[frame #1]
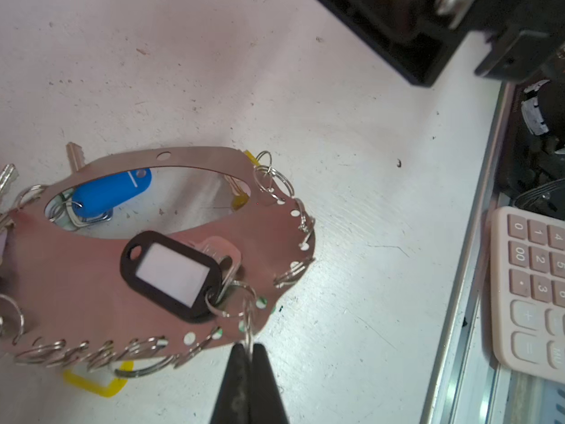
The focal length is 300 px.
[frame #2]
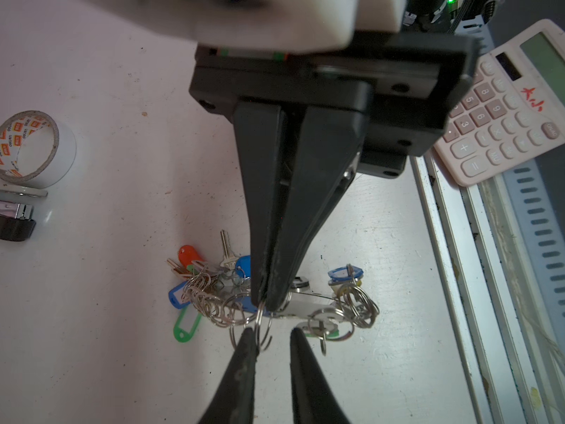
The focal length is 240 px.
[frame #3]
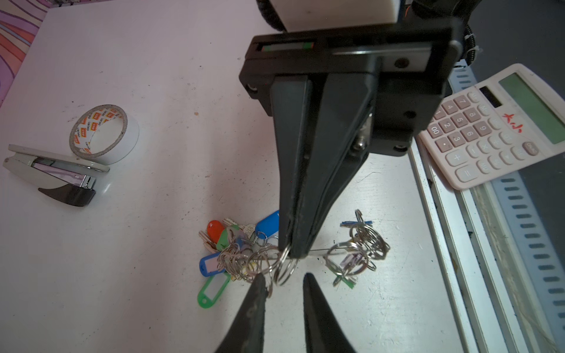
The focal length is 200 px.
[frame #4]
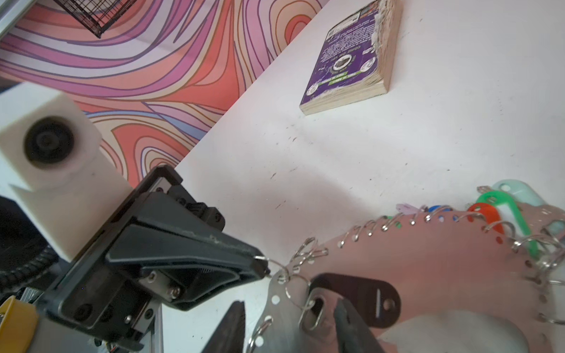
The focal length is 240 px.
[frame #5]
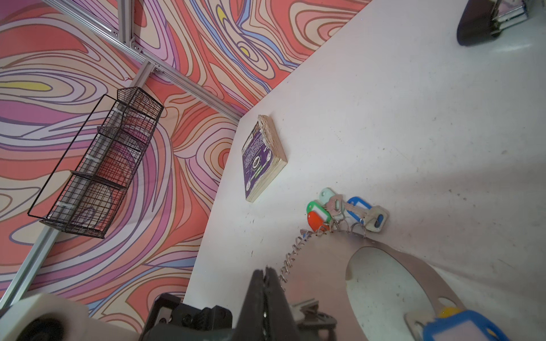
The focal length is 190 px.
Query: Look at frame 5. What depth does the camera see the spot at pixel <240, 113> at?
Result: approximately 83.7 centimetres
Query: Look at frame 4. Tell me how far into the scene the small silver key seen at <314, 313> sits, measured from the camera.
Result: approximately 11.7 centimetres
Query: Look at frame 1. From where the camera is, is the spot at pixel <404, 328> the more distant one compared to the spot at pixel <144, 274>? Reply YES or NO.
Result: YES
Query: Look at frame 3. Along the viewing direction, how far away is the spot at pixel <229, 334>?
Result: approximately 6.1 centimetres
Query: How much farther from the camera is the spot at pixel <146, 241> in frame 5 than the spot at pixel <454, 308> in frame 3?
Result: 37.8 centimetres
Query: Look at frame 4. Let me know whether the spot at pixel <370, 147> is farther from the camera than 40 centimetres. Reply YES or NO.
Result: NO
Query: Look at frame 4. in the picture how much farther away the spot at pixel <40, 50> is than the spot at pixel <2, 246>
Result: approximately 31.1 centimetres
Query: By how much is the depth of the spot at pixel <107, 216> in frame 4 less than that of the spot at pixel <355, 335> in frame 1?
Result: 7.3 centimetres
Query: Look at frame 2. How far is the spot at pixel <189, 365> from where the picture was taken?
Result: approximately 25.2 centimetres
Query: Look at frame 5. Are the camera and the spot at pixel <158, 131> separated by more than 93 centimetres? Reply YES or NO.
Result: NO
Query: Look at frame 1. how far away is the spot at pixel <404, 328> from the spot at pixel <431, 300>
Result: approximately 3.2 centimetres
